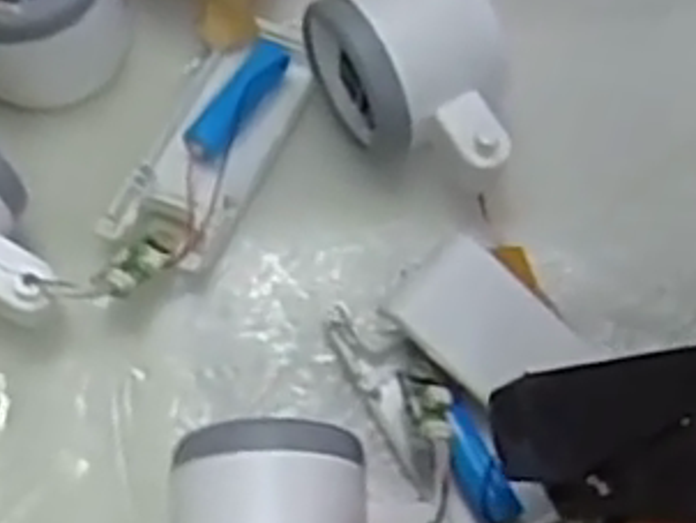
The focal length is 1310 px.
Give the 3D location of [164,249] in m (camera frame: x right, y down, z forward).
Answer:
(-0.061, -0.004, 0.444)

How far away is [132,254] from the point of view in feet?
1.445

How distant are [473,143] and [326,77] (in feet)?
0.210

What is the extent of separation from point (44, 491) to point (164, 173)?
117 mm

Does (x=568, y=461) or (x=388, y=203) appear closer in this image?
(x=568, y=461)

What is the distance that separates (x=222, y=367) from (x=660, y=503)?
159mm

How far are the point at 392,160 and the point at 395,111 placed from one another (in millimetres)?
22

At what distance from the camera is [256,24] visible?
490mm

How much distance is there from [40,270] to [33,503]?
74 millimetres

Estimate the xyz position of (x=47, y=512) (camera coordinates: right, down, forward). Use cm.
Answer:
(-9.5, 8.0, 41.8)

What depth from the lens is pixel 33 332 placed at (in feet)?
1.446

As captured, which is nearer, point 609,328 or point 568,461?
point 568,461

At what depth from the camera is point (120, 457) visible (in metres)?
0.427

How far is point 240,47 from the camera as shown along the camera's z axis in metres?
0.488

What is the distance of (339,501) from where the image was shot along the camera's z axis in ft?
1.254

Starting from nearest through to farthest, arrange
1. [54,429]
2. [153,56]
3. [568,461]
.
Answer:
1. [568,461]
2. [54,429]
3. [153,56]

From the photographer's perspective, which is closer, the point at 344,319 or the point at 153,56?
the point at 344,319

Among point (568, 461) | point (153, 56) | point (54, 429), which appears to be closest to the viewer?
point (568, 461)

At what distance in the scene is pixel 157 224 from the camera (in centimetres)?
45.4

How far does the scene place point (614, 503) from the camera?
35.5 centimetres

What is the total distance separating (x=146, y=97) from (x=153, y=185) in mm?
54

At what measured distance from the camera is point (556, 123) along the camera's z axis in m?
0.700

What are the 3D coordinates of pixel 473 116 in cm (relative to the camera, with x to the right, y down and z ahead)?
(4.2, -4.8, 44.0)
